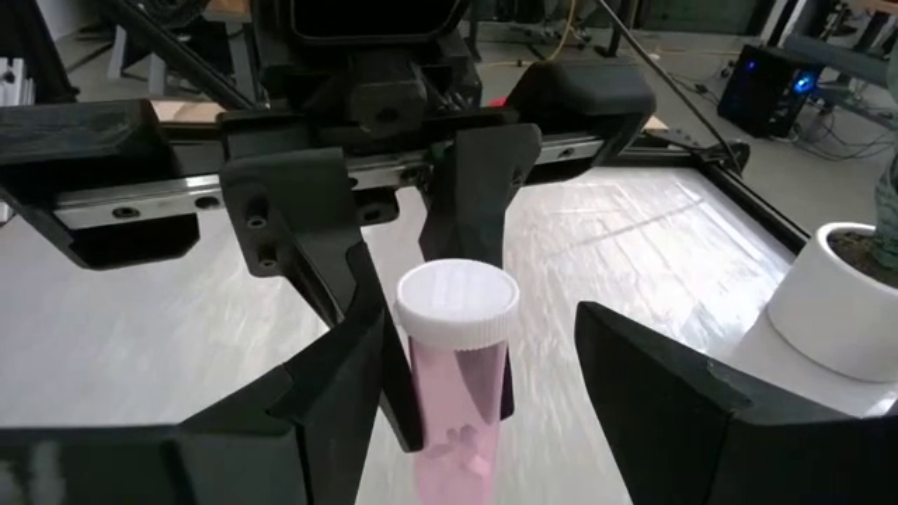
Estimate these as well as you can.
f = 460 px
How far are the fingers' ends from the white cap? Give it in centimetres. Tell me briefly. 1.9 centimeters, roughly.
